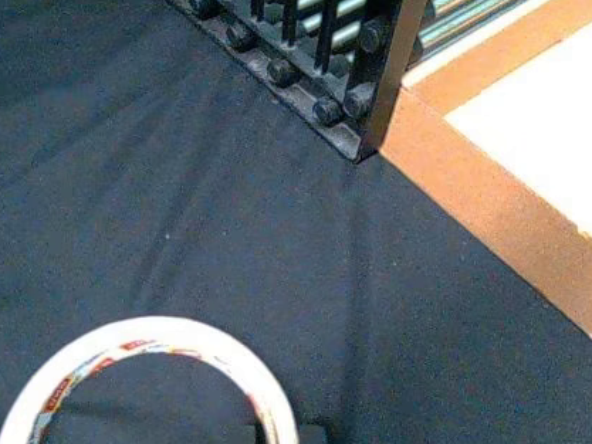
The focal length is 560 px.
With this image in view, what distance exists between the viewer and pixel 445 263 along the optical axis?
0.728 ft

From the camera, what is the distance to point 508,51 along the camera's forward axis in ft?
0.894

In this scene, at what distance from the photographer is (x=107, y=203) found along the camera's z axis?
0.226 meters

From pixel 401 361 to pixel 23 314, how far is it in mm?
137

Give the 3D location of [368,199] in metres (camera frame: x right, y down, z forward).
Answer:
(0.030, -0.009, 0.237)

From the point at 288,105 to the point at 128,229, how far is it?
3.78 inches

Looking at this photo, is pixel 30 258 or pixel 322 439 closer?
pixel 322 439

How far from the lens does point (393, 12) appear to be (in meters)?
0.194

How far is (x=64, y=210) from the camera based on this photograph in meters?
0.222

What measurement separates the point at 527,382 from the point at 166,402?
4.89 inches

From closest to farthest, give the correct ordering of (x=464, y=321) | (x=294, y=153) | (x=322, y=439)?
(x=322, y=439), (x=464, y=321), (x=294, y=153)

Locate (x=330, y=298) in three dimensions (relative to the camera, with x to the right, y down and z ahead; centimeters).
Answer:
(1.2, 2.9, 20.8)

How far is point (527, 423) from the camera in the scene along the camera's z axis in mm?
186

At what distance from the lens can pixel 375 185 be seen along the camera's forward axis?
24.2 cm

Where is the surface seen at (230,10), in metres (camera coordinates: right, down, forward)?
(-0.032, -0.102, 0.278)

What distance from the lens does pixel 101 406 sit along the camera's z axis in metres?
0.177

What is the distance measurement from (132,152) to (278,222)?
7.3 cm

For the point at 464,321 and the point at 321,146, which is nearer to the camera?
the point at 464,321

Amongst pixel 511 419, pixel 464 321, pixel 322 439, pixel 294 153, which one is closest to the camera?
pixel 322 439

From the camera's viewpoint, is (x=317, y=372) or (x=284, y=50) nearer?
(x=317, y=372)

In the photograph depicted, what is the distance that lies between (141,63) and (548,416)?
0.764 feet

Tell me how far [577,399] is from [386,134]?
126 mm

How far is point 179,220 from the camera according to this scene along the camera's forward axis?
0.732 feet
